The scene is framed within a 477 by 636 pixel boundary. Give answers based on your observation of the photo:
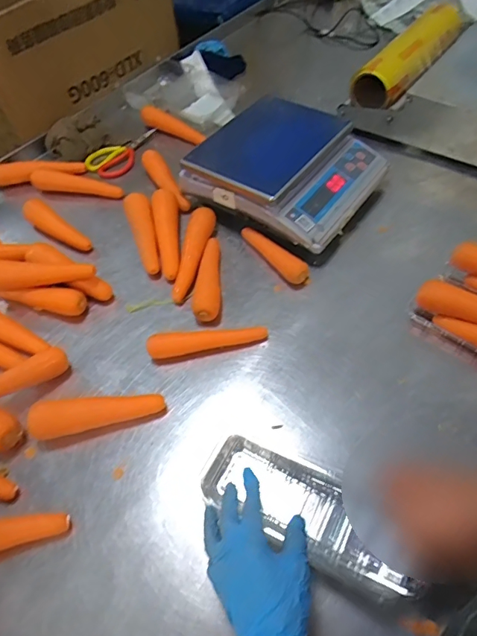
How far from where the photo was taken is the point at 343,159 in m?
0.831

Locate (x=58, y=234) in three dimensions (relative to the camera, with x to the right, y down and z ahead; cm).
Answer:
(-33.9, -15.6, 81.6)

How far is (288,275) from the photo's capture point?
0.740 meters

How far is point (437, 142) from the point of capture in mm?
901

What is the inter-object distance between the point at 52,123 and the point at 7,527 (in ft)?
2.848

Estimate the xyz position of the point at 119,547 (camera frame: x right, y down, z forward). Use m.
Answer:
(-0.141, 0.273, 0.516)

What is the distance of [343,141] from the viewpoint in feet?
2.776

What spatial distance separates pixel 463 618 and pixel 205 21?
1.586m

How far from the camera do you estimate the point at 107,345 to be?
68.9 centimetres

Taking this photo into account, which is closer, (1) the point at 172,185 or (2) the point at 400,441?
(2) the point at 400,441

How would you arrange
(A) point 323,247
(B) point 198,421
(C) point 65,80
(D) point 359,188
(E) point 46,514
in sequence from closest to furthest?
(E) point 46,514
(B) point 198,421
(A) point 323,247
(D) point 359,188
(C) point 65,80

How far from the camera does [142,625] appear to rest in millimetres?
467

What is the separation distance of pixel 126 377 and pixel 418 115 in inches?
30.42

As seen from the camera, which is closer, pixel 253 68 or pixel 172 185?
pixel 172 185

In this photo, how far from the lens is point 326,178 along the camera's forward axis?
2.615 feet

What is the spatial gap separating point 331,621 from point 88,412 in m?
0.382

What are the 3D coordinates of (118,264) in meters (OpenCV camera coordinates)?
(-0.220, -0.100, 0.799)

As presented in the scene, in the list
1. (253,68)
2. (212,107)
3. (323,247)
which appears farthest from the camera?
(253,68)

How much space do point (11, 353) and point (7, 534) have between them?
0.268 meters

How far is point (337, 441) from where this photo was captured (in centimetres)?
57.3

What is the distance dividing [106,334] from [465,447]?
541mm

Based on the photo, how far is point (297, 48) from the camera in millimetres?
1459

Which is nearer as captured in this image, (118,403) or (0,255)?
(118,403)
